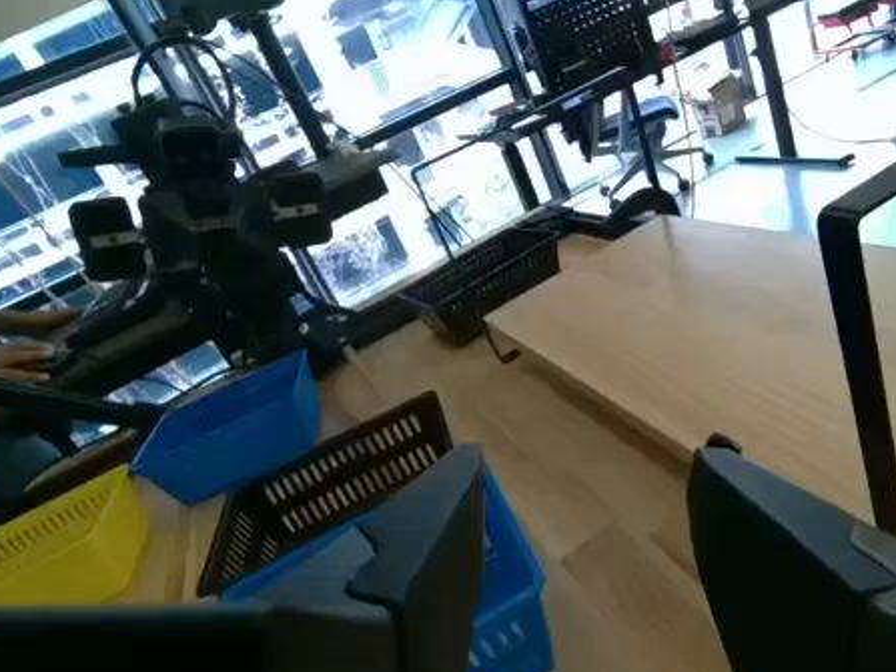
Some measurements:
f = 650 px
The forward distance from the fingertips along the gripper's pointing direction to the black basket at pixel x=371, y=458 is 29 centimetres.
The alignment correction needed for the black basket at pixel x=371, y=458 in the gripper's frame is 12 centimetres to the left and 16 centimetres down.
